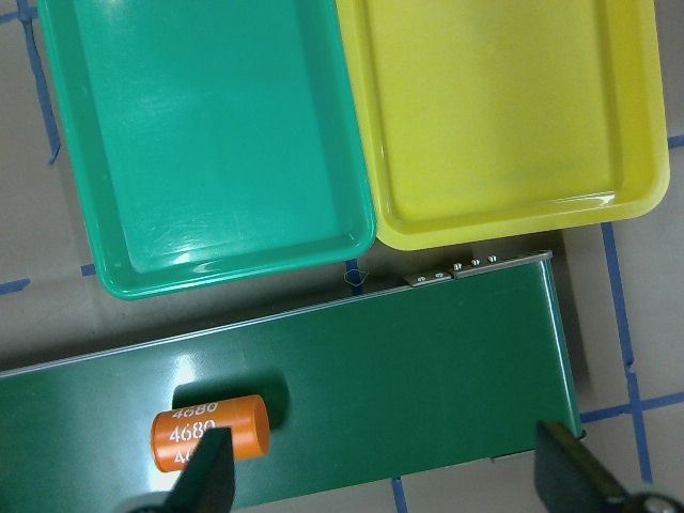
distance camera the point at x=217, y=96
0.446 metres.
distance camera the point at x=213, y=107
0.447 metres.
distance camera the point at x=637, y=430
0.474 metres.
